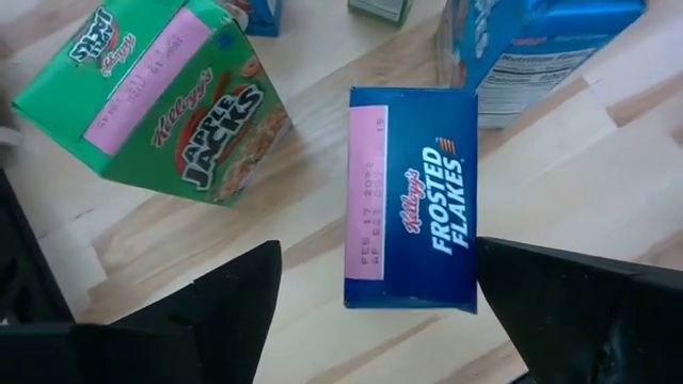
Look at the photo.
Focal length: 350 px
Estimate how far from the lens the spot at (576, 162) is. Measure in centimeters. Approx. 23.1 centimetres.
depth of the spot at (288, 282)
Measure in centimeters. Approx. 22.8 centimetres.
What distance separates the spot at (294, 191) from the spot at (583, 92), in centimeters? Approx. 21.1 centimetres.
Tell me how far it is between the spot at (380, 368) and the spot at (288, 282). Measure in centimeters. Approx. 8.1 centimetres.
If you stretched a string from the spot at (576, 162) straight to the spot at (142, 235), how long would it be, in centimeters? Approx. 30.0 centimetres.
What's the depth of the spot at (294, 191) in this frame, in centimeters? Approx. 23.3 centimetres.
